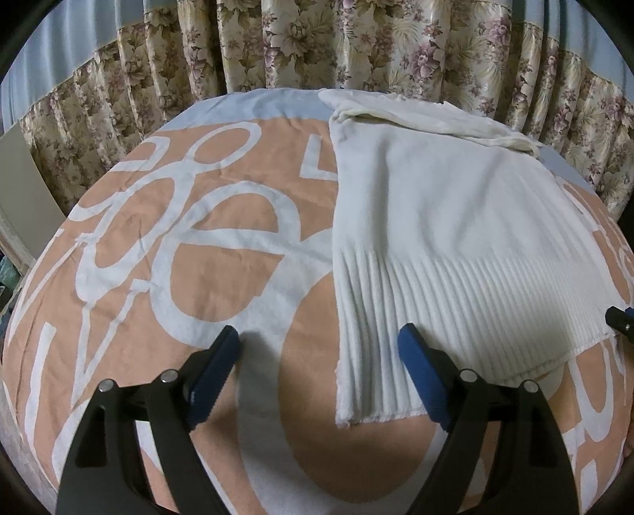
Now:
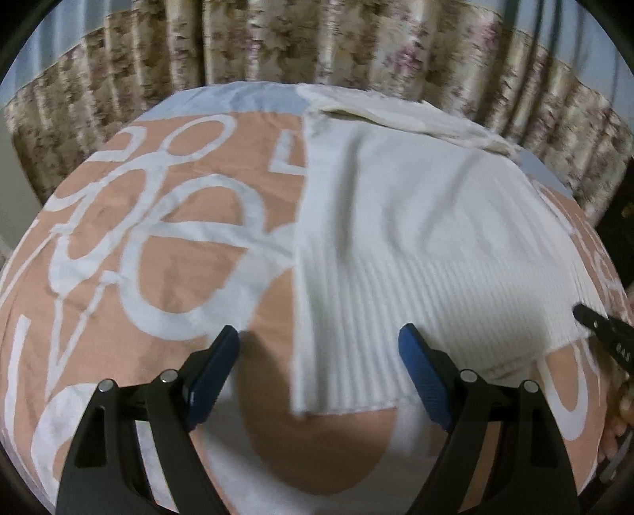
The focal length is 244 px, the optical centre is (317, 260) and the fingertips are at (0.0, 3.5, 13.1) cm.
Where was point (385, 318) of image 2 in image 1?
[423, 321]
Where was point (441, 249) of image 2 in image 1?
[475, 250]
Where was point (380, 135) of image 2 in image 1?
[406, 137]
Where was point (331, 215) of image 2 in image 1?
[366, 219]
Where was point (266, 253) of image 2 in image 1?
[304, 259]
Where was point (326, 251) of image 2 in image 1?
[365, 255]
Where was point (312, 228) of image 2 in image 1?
[348, 233]
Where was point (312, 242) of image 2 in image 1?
[350, 247]
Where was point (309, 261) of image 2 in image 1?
[348, 266]
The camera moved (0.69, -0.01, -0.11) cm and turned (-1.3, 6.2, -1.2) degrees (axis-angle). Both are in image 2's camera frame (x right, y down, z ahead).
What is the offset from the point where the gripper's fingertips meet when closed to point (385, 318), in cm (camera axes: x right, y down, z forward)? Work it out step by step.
Match in image 1: (423, 321)
Lens distortion: small
With the camera's turn undone = (423, 321) rotated by (1.3, -6.2, 1.2) degrees = (391, 315)
Parallax in x = 391 − 385 = 6 px, too small to triangulate
Estimated depth ≈ 12.6 cm
Right of the camera ≈ 3.7 cm
Down from the camera ≈ 3.1 cm
From the fingertips = (right, down, depth) − fingertips = (3.7, 3.1, 12.6) − (0.0, 3.5, 13.1) = (3.7, -0.4, -0.5) cm
Between the fingers? maybe
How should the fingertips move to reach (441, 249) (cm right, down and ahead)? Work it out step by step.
Match in image 1: (475, 250)
Lens distortion: too large to triangulate
Estimated depth ≈ 16.4 cm
Right of the camera ≈ 9.2 cm
Down from the camera ≈ -0.8 cm
From the fingertips = (right, down, depth) − fingertips = (9.2, -0.8, 16.4) − (0.0, 3.5, 13.1) = (9.2, -4.3, 3.3) cm
Between the fingers? no
